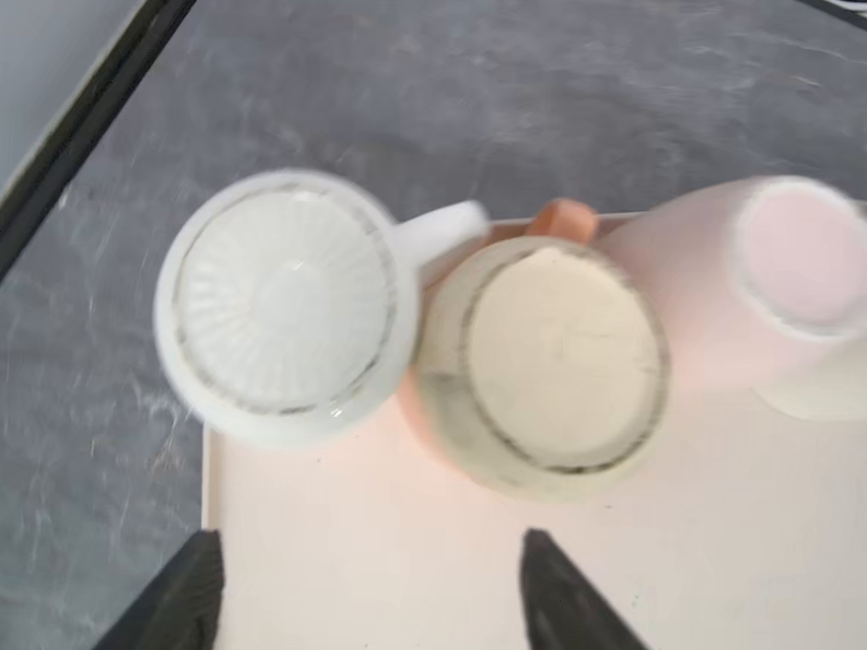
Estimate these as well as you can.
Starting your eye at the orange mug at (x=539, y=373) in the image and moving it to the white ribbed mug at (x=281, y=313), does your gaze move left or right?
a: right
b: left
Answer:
b
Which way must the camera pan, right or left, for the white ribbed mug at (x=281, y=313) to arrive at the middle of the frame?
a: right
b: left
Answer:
b
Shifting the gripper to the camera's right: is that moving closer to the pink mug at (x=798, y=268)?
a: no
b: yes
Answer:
b
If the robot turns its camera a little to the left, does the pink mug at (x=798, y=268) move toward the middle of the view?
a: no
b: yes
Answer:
a
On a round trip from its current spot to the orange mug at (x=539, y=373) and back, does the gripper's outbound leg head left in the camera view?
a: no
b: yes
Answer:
a
